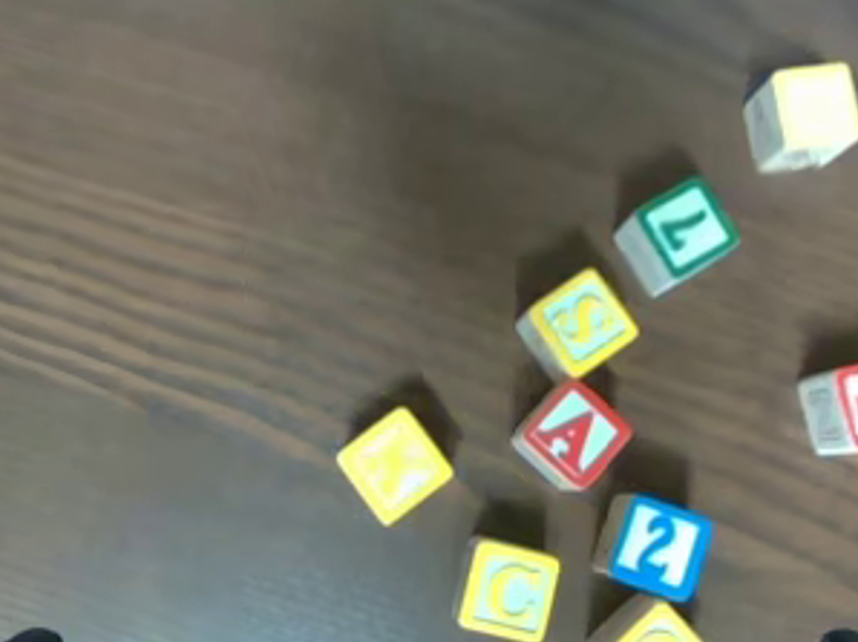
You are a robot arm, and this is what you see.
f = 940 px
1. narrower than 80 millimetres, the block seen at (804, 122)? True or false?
true
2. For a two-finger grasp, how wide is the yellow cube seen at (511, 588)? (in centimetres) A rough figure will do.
3 centimetres
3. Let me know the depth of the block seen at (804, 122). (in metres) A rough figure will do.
0.35 metres
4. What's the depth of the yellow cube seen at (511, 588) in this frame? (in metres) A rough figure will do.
0.32 metres
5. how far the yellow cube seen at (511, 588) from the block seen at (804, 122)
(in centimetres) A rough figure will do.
20 centimetres
